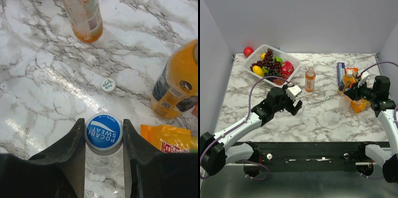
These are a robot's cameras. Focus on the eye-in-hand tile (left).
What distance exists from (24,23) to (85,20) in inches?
7.49

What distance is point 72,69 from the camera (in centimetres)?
38.0

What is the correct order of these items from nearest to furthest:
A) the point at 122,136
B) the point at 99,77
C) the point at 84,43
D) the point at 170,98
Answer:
the point at 122,136 → the point at 170,98 → the point at 99,77 → the point at 84,43

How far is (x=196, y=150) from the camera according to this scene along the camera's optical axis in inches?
9.61

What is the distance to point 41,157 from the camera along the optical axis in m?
0.076

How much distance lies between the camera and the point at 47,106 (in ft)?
1.198

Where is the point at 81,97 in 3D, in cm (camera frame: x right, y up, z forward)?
(-3.4, 0.3, 36.1)

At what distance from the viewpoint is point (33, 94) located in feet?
1.232

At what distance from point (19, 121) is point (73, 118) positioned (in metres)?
0.110

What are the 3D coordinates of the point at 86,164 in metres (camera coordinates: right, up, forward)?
(-0.008, -0.042, 0.112)

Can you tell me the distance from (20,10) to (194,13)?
1.339 feet

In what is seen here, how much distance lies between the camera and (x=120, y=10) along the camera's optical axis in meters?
0.405

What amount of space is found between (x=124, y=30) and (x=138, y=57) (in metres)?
0.073

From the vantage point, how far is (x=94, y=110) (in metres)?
0.351

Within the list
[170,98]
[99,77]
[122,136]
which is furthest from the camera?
[99,77]

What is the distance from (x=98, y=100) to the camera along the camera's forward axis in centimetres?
35.5

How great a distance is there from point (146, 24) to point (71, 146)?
37.5 centimetres

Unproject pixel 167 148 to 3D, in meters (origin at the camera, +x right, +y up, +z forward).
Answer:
(0.101, -0.073, 0.251)

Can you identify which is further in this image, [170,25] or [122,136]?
[170,25]

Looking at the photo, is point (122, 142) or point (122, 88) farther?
point (122, 88)

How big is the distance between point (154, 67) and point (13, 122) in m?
0.307

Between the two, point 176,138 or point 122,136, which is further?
point 176,138

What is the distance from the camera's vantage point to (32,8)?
435 millimetres
